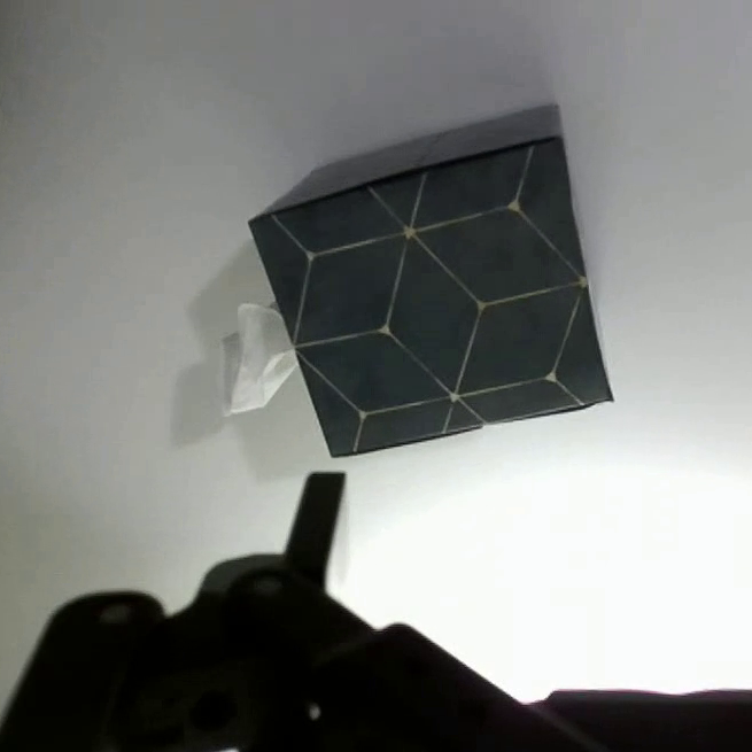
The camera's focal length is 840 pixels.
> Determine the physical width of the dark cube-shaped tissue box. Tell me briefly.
Something like 12.6 cm.
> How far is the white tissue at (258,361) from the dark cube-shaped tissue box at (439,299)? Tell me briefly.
I'd say 17.9 cm.
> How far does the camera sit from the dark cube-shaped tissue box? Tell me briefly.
Around 34.6 cm.
